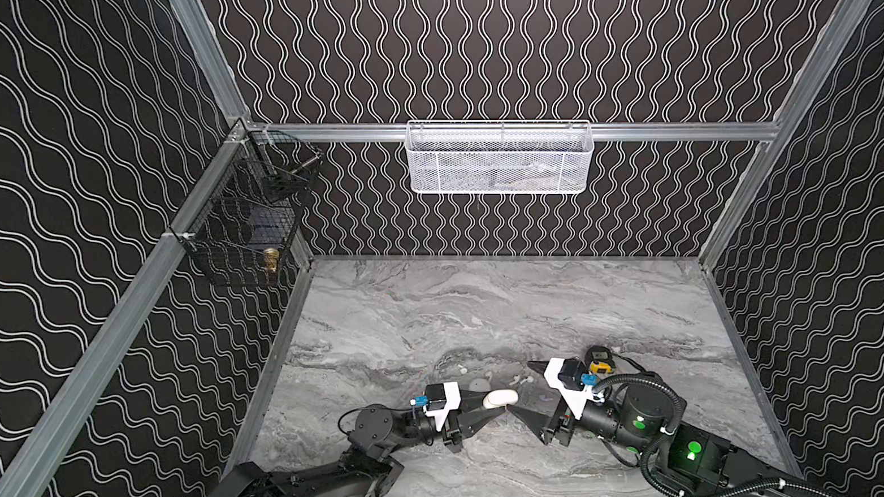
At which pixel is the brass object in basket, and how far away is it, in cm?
(269, 254), 83.9 cm
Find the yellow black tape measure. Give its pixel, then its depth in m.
(600, 359), 0.997 m
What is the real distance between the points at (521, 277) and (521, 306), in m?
0.110
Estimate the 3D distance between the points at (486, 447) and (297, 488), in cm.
46.2
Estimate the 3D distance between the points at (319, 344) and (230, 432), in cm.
26.3
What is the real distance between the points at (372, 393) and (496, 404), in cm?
41.2
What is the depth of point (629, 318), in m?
1.102
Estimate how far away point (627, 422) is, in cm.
53.4
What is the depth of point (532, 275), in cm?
119.5
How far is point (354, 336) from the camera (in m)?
1.063
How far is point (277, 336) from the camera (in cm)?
112.1
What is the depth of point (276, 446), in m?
0.891
